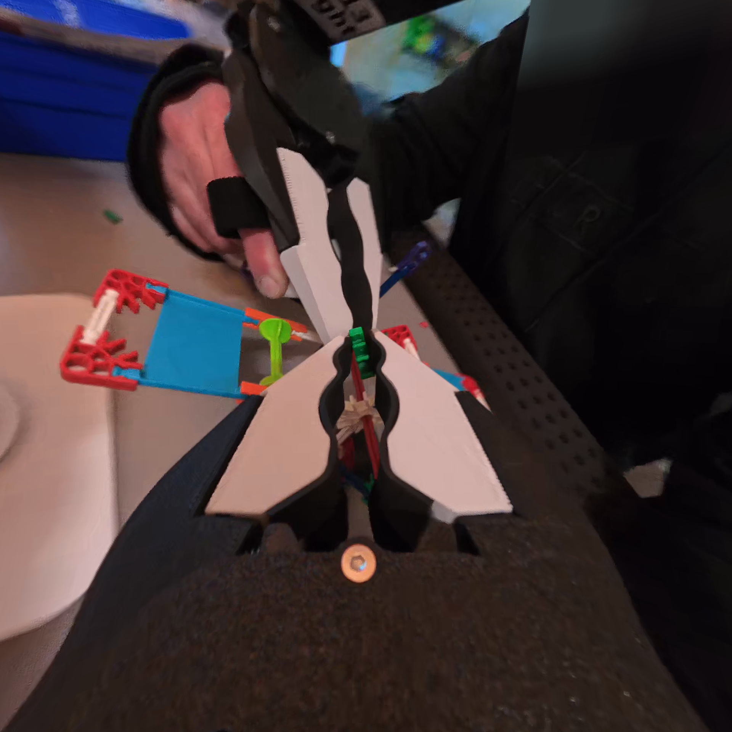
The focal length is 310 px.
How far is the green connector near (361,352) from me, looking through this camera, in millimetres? 142 mm
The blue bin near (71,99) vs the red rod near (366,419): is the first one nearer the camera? No
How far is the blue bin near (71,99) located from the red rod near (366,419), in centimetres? 45.2 cm
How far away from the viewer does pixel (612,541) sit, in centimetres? 24.9 cm
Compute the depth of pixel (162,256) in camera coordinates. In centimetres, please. 30.7 cm
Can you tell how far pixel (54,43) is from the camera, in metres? 0.279 m
